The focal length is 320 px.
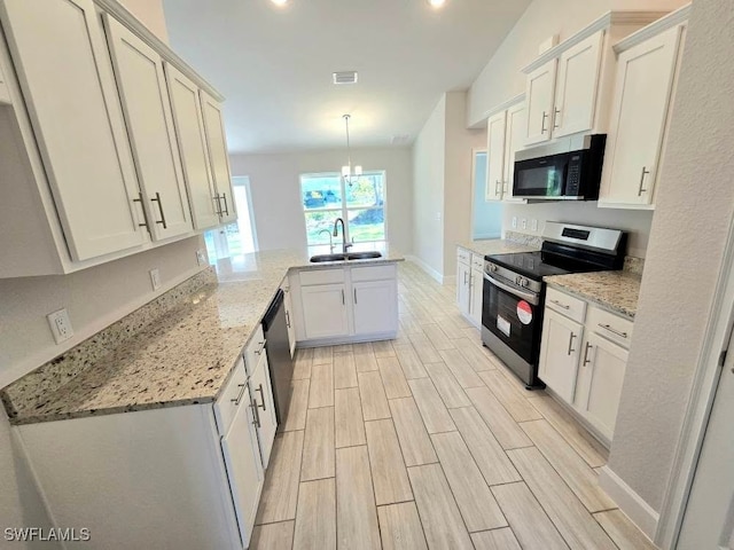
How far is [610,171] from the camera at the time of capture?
80.2 inches

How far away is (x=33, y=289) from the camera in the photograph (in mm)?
1140

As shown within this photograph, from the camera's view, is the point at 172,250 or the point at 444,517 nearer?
the point at 444,517

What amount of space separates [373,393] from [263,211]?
5.40 m

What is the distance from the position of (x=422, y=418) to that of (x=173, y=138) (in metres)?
2.33

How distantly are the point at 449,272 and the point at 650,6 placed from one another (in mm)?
3700

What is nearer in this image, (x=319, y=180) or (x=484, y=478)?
(x=484, y=478)

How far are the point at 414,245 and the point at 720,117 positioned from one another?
612 cm

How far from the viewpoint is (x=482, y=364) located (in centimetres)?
286

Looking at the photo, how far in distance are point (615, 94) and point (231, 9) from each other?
314 centimetres

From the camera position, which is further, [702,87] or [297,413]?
[297,413]

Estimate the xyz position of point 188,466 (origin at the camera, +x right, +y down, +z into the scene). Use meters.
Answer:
(-0.65, 0.70, 1.15)

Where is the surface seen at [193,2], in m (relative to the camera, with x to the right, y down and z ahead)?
(-1.47, -2.30, 2.67)

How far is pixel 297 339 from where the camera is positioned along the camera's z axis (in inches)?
128

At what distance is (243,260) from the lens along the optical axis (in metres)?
3.41

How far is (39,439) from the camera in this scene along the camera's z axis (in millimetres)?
1078

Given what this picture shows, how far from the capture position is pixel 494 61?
3.84 m

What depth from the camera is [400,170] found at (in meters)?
6.93

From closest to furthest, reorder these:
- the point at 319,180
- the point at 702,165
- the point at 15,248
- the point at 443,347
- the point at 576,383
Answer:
1. the point at 15,248
2. the point at 702,165
3. the point at 576,383
4. the point at 443,347
5. the point at 319,180

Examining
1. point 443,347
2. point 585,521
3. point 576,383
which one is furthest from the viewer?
point 443,347

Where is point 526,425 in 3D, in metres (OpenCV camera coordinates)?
(1.08, 1.02, 2.13)

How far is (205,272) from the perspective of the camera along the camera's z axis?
8.32 feet

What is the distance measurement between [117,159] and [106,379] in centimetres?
86
